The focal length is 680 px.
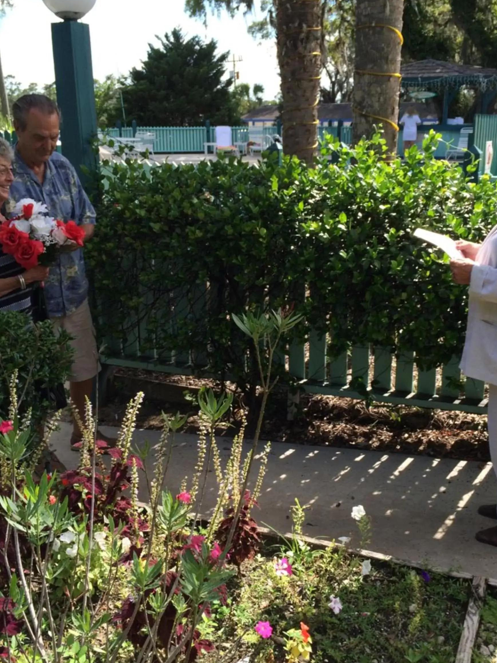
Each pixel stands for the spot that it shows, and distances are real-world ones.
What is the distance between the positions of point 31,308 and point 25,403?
63cm

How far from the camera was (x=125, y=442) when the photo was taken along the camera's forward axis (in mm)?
2582

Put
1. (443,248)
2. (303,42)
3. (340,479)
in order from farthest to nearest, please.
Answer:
(303,42) > (340,479) > (443,248)

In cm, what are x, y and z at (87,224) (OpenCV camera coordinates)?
(-93, -62, 395)

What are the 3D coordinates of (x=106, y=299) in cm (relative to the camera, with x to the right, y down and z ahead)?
(-95, -22, 456)

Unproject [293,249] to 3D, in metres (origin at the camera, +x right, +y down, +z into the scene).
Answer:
(0.26, -0.46, 3.79)

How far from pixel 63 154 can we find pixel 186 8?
41789 millimetres

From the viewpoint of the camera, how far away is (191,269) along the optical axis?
4097mm

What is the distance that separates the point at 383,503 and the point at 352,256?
4.22 ft

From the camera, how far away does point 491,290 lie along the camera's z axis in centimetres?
263

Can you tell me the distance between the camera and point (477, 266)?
270 centimetres

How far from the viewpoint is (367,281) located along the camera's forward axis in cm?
364

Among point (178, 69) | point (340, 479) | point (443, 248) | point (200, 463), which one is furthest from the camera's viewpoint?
point (178, 69)

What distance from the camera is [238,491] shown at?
2.55 m

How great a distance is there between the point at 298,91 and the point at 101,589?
13.9 ft

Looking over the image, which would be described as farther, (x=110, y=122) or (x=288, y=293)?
(x=110, y=122)

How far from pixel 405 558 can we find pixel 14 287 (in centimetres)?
218

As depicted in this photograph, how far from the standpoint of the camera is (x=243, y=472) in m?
2.62

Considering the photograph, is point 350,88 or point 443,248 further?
point 350,88

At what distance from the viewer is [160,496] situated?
11.2 feet

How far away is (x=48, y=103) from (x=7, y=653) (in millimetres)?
2603

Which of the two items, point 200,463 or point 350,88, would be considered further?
point 350,88

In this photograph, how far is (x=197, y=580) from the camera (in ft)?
5.14
